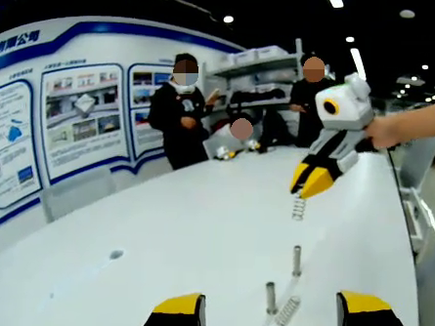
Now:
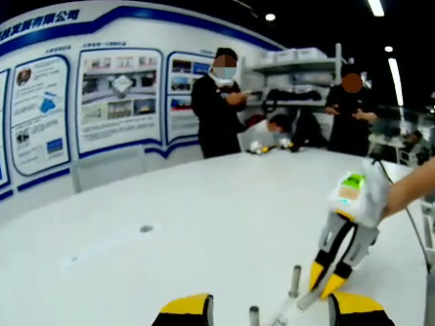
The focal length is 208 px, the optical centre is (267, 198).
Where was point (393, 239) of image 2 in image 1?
[374, 231]
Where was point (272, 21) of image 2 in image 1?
[230, 23]
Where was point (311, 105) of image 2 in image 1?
[275, 104]
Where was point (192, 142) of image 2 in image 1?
[159, 154]
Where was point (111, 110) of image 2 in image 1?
[77, 131]
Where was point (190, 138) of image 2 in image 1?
[156, 151]
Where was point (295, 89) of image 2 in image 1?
[258, 89]
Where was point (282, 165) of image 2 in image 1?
[252, 168]
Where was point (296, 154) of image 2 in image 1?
[265, 155]
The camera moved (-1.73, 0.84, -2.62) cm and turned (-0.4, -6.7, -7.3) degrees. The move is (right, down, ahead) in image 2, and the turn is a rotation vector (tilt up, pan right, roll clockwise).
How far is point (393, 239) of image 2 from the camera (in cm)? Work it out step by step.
Same point in image 1: (374, 231)
Lens distortion: too large to triangulate
Depth by eye ≈ 43.9 cm
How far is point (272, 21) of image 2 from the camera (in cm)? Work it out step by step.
Same point in image 1: (230, 23)
Lens distortion: too large to triangulate
Depth by eye ≈ 267.7 cm
